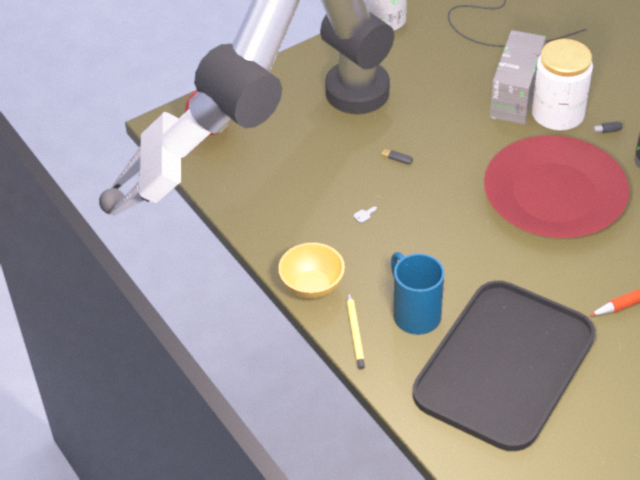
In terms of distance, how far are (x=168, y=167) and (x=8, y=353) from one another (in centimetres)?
111.5

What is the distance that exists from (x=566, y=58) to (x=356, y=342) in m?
0.59

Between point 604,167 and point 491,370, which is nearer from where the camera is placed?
point 491,370

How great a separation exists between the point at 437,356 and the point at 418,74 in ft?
2.00

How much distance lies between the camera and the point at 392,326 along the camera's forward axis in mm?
1952

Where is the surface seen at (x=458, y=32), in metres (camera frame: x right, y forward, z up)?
(0.244, 2.388, 0.365)

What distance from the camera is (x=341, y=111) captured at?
2262mm

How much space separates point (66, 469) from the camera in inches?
104.83

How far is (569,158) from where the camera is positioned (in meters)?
2.16

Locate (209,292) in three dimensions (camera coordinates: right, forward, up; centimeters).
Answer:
(-24.1, 295.9, -11.5)

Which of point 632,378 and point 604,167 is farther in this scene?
point 604,167

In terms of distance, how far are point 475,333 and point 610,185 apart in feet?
1.20

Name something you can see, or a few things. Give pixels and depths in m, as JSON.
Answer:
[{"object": "mug", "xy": [414, 303], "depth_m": 1.889}, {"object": "plug", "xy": [608, 127], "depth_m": 2.199}]

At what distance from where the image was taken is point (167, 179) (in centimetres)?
189.4

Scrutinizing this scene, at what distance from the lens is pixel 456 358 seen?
1906 millimetres

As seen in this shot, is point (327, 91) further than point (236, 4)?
No

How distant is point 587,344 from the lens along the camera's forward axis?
190.3cm

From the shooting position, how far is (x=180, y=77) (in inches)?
135.50
